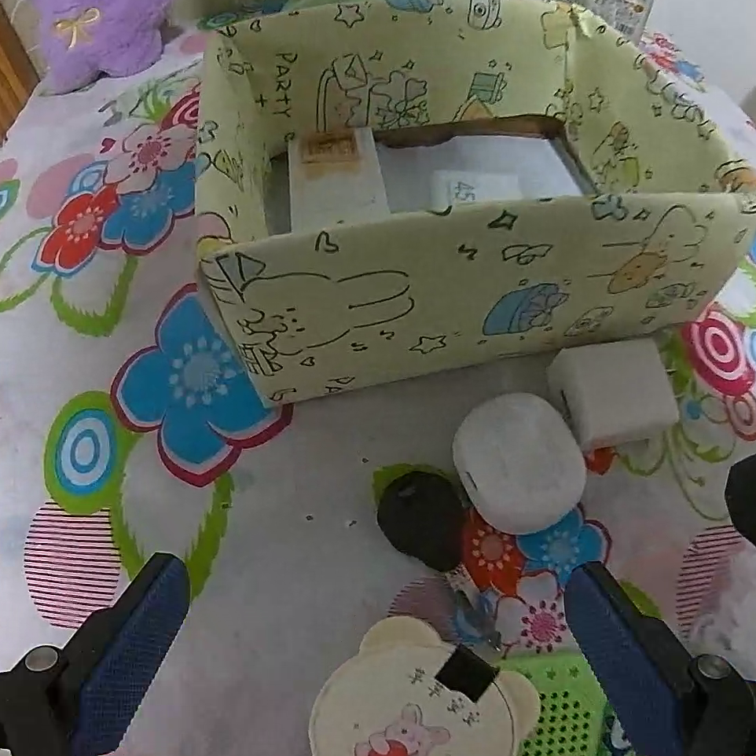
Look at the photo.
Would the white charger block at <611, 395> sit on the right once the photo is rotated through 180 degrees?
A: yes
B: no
B
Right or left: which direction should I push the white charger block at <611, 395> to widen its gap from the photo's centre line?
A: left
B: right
B
